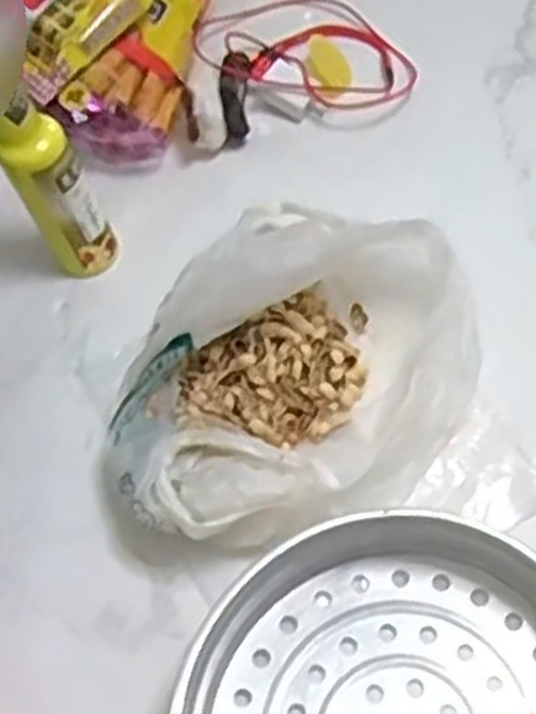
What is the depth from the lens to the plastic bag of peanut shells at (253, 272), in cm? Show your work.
Opposite edges: (125, 375), (479, 375)
True span parallel to the image plane ≈ 25.7 cm
Span in pixels = 479 − 125 = 354 px
Focal length ≈ 950 px
Distance = focal length × true span ÷ span in pixels = 950 × 25.7 ÷ 354 = 69.0 cm
